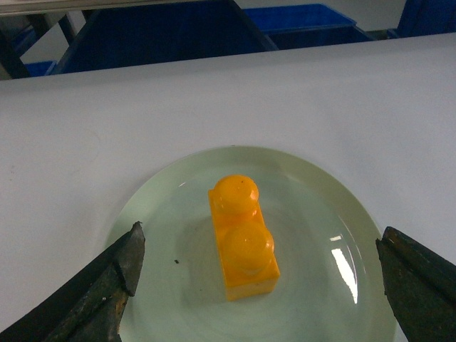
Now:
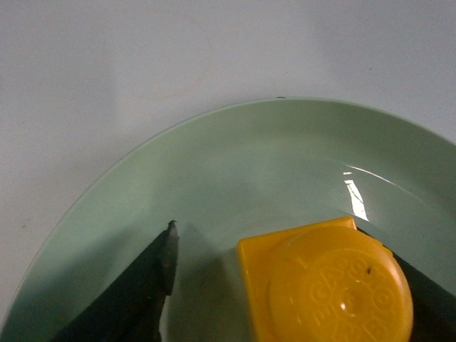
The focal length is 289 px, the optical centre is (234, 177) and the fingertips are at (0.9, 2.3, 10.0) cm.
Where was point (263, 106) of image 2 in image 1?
[226, 150]
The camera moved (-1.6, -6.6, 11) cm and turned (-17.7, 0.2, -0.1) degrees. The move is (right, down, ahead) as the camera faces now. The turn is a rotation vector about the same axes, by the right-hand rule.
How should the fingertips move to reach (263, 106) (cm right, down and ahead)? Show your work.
Same point in image 1: (226, 150)
Lens distortion: small
Without the rotation = (226, 150) rotated by (17.7, -0.2, 0.1) degrees = (224, 54)
Parallax in y = 54 - 106 = -52 px
Pixels from centre = 54 - 177 = -123 px
Depth = (focal length * move down - pixels from centre * move ahead) / parallax = (289 * (-6.6) - (-123) * 11) / (-52) = (-1907.4 - (-1353)) / (-52) = -554.4 / (-52) = 10.7 cm
Right of the camera = (x - centre x) * depth / focal length = (263 - 234) * 10.7 / 289 = 1.1 cm
Down from the camera = (y - centre y) * depth / focal length = (106 - 177) * 10.7 / 289 = -2.6 cm
Offset = (right, down, depth) - fingertips = (1.1, -2.6, 10.7) - (0.9, 2.3, 10.0) = (0.2, -4.9, 0.7) cm
Between the fingers? no
